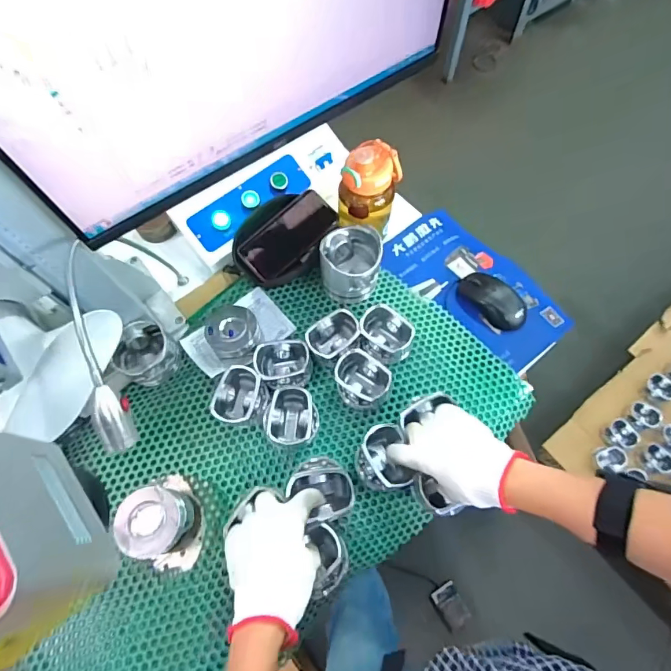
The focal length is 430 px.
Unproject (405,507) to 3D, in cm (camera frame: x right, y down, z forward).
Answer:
(9.2, 22.6, 57.2)

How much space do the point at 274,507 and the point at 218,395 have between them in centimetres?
17.2

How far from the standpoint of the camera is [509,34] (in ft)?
6.001

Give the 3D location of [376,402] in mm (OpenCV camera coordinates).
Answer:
(57, 94, 607)

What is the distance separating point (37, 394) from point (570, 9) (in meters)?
2.407

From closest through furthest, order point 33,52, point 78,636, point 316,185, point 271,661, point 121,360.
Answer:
1. point 33,52
2. point 271,661
3. point 78,636
4. point 121,360
5. point 316,185

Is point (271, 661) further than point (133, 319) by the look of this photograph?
No

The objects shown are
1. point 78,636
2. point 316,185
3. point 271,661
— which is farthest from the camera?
point 316,185

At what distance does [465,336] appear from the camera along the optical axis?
0.653 m

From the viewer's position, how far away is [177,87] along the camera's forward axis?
1.344 feet

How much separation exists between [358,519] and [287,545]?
0.430 feet

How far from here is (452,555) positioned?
1.232m

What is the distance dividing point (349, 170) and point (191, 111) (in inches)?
9.18

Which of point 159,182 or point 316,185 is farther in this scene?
point 316,185

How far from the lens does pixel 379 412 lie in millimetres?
604

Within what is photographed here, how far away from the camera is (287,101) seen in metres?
0.491

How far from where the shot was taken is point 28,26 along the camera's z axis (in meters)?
0.300

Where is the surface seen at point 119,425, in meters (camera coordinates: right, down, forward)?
(-0.195, 0.081, 0.393)

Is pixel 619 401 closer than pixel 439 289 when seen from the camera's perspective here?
No

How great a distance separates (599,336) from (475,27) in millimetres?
1325

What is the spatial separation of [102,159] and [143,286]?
313mm

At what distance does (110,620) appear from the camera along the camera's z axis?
516 mm

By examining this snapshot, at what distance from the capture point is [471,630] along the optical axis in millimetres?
1228
